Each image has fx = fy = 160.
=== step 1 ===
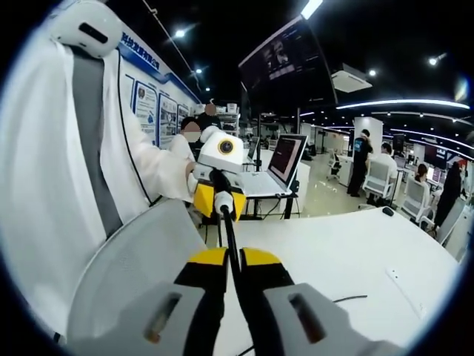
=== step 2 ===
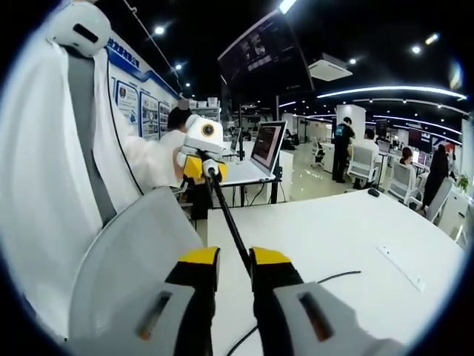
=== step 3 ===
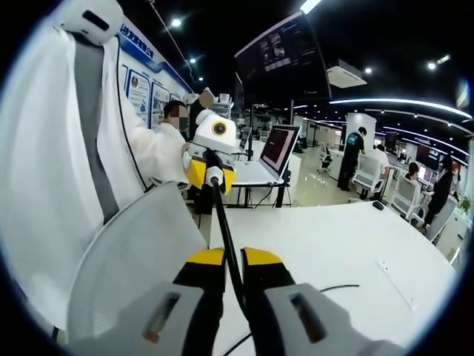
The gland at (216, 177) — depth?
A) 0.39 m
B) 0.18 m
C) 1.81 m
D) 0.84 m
B

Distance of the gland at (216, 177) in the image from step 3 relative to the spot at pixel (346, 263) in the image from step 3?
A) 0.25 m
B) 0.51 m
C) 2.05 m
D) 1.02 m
B

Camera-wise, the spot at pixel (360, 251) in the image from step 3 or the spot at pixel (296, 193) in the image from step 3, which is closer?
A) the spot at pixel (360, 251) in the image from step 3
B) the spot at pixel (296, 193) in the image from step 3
A

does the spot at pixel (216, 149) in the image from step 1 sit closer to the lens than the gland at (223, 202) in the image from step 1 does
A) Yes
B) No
B

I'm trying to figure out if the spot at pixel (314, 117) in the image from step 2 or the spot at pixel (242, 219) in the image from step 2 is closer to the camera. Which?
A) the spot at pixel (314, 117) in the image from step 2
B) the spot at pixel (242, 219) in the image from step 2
B

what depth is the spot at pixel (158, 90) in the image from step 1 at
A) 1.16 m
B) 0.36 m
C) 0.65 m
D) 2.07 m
D

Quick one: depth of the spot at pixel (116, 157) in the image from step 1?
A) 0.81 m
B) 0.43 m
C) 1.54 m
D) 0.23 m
D

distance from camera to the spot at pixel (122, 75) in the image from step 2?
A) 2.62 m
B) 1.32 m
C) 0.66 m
B

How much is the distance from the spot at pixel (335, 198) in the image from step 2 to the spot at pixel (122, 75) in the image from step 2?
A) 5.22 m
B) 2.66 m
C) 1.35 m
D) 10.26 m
B

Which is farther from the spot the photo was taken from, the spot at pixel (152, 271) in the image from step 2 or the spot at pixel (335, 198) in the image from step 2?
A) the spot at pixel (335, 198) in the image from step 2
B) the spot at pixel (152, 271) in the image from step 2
A

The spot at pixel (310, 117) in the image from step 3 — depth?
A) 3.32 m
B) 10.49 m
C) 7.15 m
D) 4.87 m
D

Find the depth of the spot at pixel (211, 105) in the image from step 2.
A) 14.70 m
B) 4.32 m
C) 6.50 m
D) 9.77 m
B

